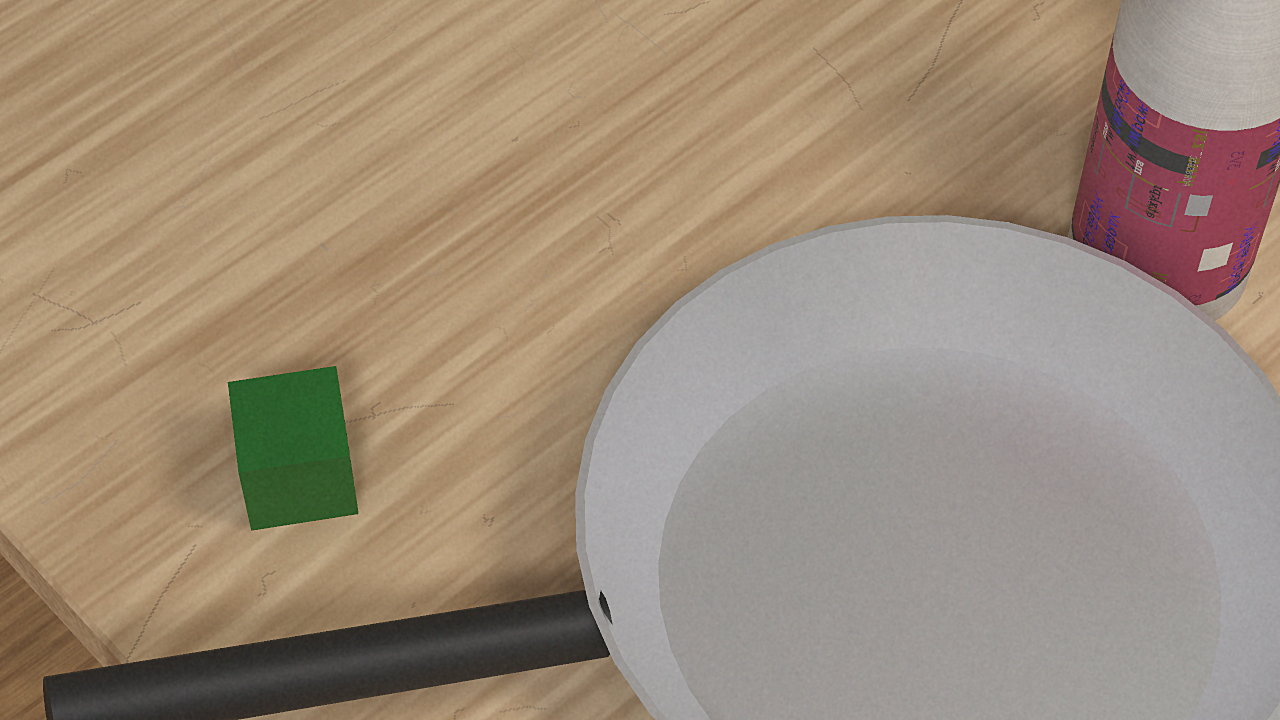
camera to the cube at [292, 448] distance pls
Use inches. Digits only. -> 34.1
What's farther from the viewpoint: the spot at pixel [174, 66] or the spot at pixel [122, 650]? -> spot at pixel [174, 66]
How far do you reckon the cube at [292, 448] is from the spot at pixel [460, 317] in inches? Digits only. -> 4.0
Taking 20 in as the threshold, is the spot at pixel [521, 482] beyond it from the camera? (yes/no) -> yes
